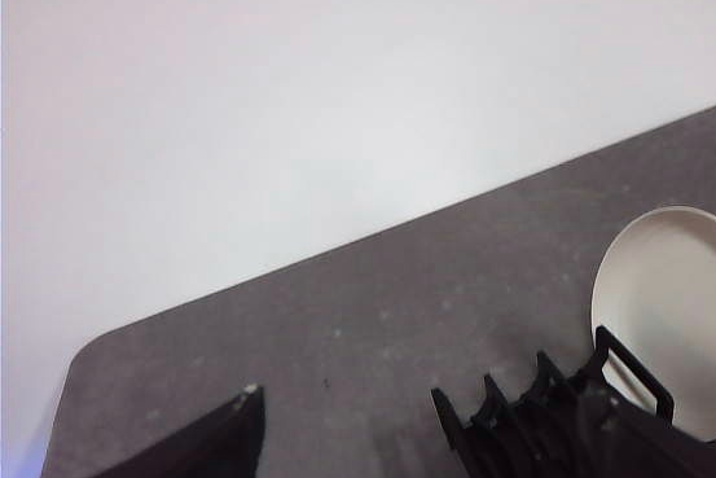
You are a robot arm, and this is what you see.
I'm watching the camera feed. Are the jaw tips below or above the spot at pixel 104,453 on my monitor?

above

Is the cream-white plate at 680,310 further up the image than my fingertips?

yes

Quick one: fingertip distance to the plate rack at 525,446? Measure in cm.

about 42.7 centimeters

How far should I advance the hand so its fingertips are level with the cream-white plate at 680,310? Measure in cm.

about 35.9 centimeters

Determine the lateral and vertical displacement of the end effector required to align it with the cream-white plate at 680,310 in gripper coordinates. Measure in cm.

right: 22.3 centimeters; down: 12.9 centimeters

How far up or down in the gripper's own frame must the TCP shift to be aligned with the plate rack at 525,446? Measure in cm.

down: 25.1 centimeters

